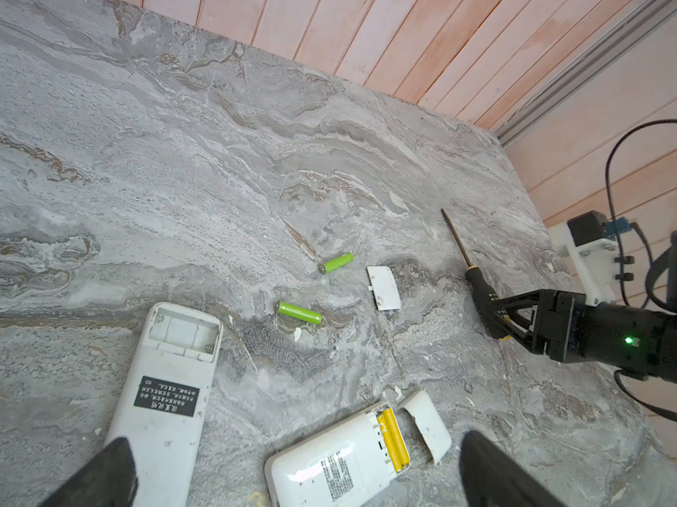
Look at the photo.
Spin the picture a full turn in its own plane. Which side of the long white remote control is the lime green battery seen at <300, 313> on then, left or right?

right

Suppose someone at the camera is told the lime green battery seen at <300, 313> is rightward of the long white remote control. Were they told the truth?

yes

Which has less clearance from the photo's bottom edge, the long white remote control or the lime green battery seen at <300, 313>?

the long white remote control

